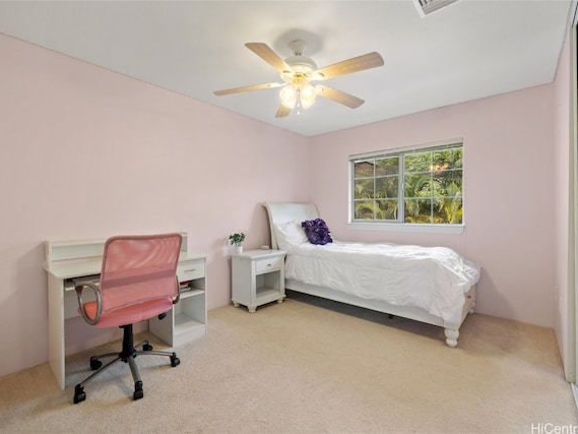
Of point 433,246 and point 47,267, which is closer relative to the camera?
point 47,267

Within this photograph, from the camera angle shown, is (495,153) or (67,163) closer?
(67,163)

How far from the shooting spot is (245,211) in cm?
375

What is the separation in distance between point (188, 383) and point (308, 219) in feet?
9.46

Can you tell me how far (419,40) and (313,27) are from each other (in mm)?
789

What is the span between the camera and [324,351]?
2371mm

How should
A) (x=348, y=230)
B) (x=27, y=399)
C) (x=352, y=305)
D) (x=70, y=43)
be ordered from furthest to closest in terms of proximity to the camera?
(x=348, y=230), (x=352, y=305), (x=70, y=43), (x=27, y=399)

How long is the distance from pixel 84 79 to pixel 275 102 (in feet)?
5.90

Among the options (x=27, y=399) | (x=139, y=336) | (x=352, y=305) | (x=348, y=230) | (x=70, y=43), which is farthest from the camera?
(x=348, y=230)

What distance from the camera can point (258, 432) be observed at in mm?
1504

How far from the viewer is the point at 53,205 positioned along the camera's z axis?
2.25 metres

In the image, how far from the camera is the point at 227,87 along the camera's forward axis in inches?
112

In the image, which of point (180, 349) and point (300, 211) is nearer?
point (180, 349)

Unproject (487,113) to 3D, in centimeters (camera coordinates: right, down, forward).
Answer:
(217, -113, 311)

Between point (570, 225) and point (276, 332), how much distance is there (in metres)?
2.38

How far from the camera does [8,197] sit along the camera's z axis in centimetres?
205

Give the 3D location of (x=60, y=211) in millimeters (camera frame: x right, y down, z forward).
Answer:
(-1829, -41, 2280)

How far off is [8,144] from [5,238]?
67cm

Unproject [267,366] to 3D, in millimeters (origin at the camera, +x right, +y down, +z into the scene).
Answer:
(-161, 1123, 2141)

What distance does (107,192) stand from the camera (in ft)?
8.34

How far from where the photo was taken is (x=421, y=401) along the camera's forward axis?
5.67 feet

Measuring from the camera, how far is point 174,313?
2668 millimetres

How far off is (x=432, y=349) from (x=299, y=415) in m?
1.36
